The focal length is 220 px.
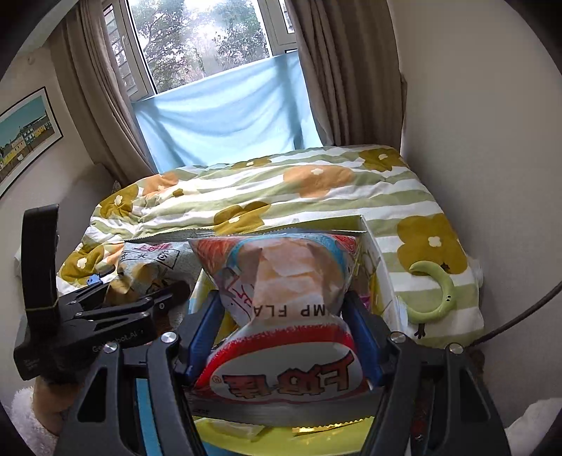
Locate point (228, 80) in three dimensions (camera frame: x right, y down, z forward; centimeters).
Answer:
(-32.2, -97.2, 103.3)

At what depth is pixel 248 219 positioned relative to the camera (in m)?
0.830

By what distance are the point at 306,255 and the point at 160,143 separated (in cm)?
167.4

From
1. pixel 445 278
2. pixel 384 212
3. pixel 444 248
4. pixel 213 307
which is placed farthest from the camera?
pixel 384 212

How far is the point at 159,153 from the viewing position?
4.476 feet

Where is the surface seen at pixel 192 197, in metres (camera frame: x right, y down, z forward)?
(-0.448, -0.212, 1.013)

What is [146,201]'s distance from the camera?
3.538 feet

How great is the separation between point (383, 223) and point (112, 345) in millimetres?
752

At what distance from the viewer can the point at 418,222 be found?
2.088ft

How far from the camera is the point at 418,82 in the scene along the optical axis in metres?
0.662

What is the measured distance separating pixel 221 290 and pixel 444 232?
29.92 inches

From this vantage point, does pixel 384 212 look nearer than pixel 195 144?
Yes

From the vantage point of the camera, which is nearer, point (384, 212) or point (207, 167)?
point (384, 212)

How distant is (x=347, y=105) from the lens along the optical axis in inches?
39.86

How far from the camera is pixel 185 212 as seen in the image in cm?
95.4

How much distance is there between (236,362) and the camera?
7.3cm

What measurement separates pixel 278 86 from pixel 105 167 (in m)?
1.389
